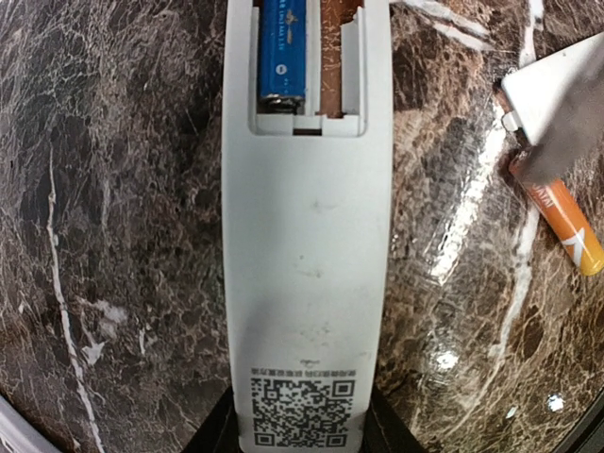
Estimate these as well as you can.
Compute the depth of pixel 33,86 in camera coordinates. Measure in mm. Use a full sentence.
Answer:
Measured from the camera, pixel 33,86 is 99 millimetres away.
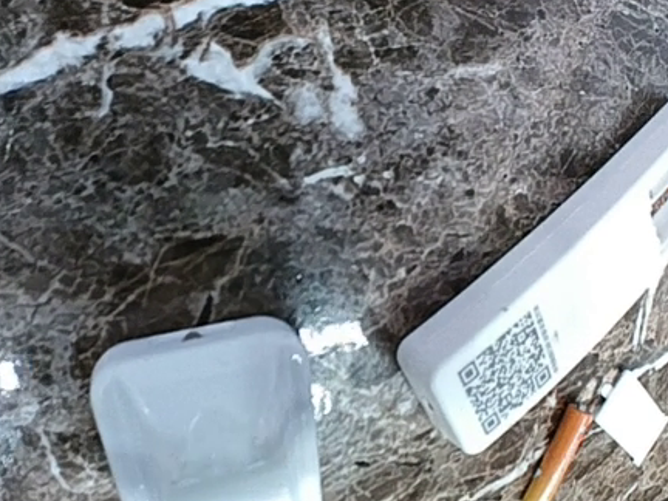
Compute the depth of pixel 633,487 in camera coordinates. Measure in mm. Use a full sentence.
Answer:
Measured from the camera, pixel 633,487 is 218 millimetres away.
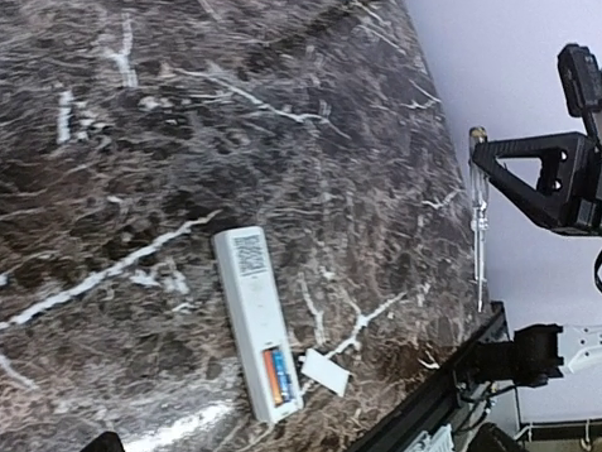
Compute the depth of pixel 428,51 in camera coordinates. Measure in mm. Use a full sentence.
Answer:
Measured from the camera, pixel 428,51 is 853 millimetres away.
